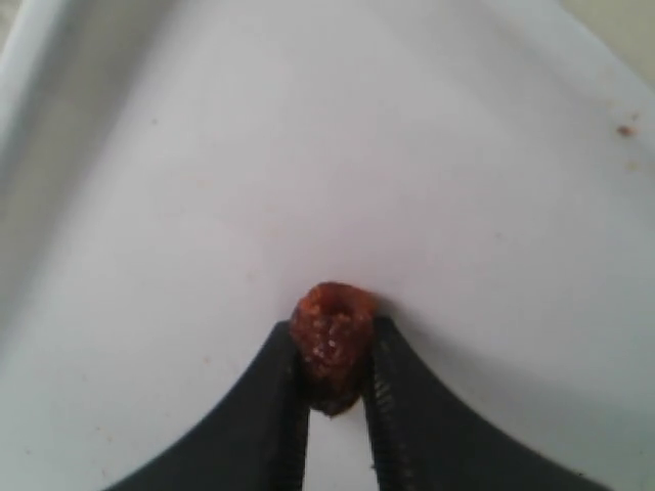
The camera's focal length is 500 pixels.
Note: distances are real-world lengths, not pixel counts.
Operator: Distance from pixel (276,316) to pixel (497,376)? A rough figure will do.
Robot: Roughly 2 in
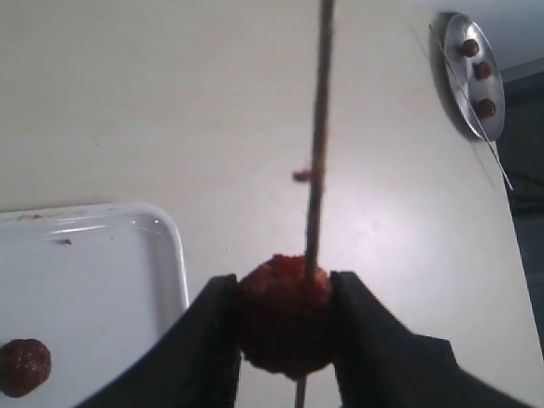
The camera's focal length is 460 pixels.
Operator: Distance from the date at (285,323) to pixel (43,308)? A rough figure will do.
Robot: Roughly 8 in
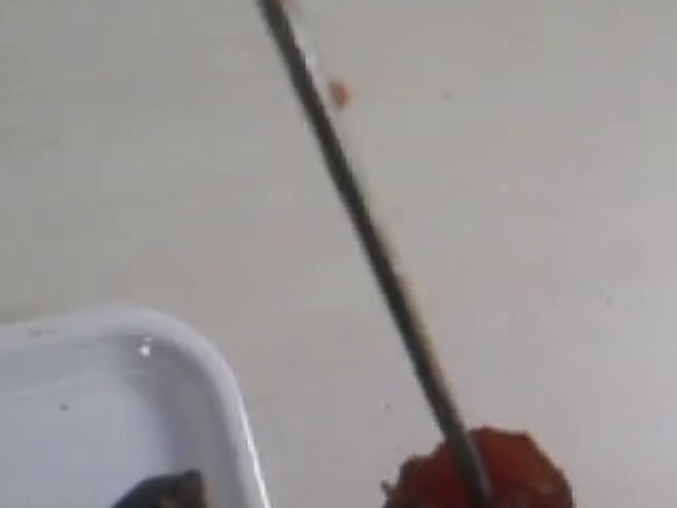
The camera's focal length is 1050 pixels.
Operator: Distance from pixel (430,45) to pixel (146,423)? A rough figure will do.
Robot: Roughly 6 in
